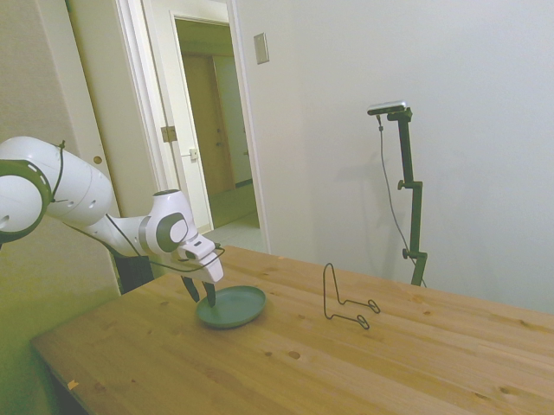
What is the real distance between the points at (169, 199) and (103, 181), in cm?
23.2
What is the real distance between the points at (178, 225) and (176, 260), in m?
0.189
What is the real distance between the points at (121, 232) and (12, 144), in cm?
32.9
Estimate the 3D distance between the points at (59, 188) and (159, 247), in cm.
27.9
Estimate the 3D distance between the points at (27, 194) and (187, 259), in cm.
51.0
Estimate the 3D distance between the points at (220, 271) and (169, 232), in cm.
18.8
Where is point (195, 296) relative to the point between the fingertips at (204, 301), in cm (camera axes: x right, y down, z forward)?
-3.1, -1.1, 1.4
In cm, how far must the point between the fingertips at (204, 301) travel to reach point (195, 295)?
3.7
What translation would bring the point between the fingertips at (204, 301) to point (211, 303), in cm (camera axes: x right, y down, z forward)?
2.7, -0.3, -3.6
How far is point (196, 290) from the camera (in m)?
1.002
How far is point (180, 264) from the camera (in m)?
0.942
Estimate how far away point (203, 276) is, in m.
0.897
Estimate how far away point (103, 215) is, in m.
0.613
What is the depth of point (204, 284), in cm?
92.6
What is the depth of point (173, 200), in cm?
83.0
